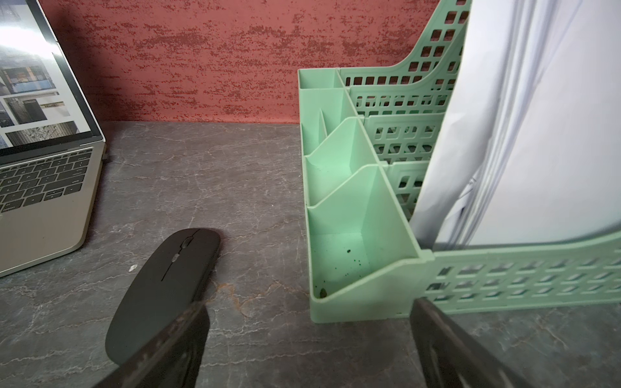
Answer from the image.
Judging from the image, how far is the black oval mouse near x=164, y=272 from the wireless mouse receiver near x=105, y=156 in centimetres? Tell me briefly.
roughly 26.8cm
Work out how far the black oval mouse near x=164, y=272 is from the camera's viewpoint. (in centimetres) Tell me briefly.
Its depth is about 19.9cm.
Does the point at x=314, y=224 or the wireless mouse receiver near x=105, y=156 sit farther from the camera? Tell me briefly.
The wireless mouse receiver near x=105, y=156 lies farther out.
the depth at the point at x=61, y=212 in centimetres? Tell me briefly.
The camera is 25.9cm from the point at x=61, y=212.
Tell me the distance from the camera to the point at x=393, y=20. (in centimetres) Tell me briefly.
33.6cm.
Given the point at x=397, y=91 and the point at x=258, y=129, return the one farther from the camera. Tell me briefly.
The point at x=258, y=129, by depth.
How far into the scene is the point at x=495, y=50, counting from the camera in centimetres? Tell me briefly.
It's about 10.6cm away.
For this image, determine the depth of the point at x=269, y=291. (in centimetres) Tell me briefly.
Maybe 19.7cm.
